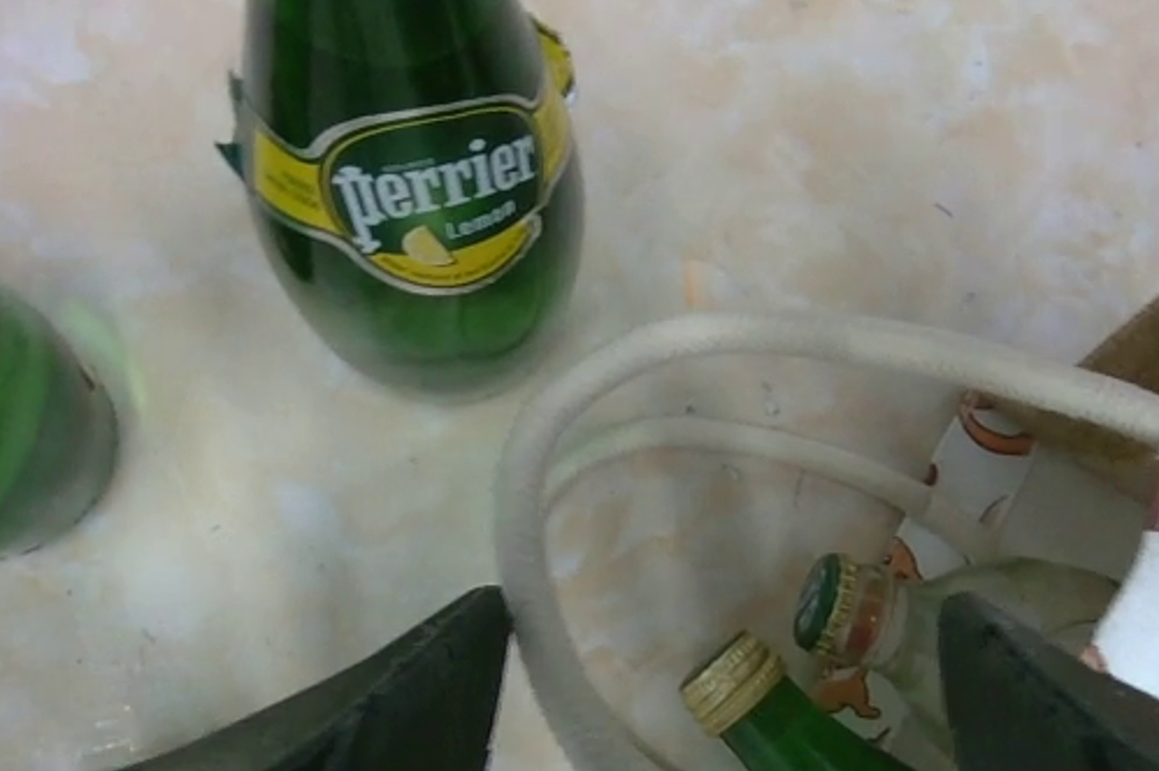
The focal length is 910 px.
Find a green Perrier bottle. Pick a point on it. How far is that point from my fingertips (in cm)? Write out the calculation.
Where the fingertips would meet: at (723, 615), depth ≈ 14.9 cm
Green Perrier bottle: at (405, 159), depth ≈ 13.3 cm
Ahead = object depth - fingertip depth = 13.3 - 14.9 = -1.6 cm
Right of the fingertips ≈ -4.7 cm
Down from the fingertips ≈ -6.9 cm
Straight-line distance = √(ahead² + right² + down²) = √((-1.6)² + (-4.7)² + (-6.9)²) = 8.5 cm
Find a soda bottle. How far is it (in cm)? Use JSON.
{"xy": [38, 416], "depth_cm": 18.6}
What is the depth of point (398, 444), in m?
0.252
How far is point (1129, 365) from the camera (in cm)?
20.2
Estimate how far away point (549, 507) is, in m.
0.260
